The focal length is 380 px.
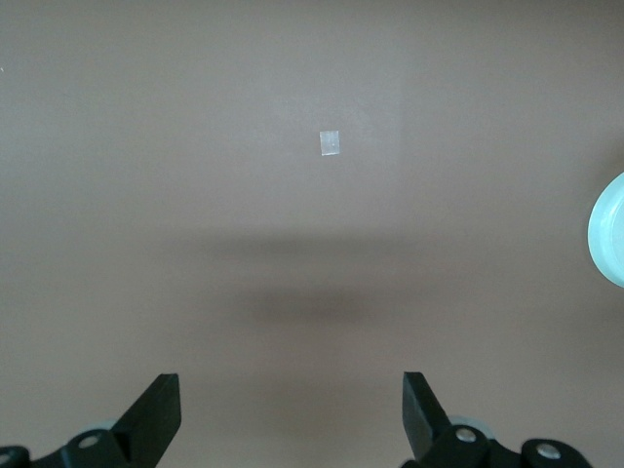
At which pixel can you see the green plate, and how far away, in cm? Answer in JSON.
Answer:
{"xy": [609, 230], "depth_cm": 49.5}

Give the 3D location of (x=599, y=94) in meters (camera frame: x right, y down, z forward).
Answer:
(0.359, -0.182, 0.474)

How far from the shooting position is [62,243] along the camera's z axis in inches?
20.30

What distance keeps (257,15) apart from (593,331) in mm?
626

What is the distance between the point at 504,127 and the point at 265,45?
1.049 ft

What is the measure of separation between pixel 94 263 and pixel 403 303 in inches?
17.10

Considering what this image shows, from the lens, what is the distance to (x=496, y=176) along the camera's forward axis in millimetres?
495

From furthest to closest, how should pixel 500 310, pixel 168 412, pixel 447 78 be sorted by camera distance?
1. pixel 500 310
2. pixel 447 78
3. pixel 168 412

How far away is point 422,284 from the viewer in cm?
52.5

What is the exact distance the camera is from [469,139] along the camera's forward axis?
19.12 inches

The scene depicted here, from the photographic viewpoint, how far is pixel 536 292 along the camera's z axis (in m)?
0.527

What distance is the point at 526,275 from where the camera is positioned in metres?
0.522

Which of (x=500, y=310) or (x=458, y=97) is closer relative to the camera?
(x=458, y=97)

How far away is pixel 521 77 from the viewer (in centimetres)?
47.0

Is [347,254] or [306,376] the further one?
[306,376]

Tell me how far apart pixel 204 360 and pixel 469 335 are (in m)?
0.385

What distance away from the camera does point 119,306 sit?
0.534 m

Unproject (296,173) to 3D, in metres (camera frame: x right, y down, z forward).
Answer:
(-0.024, -0.085, 0.495)
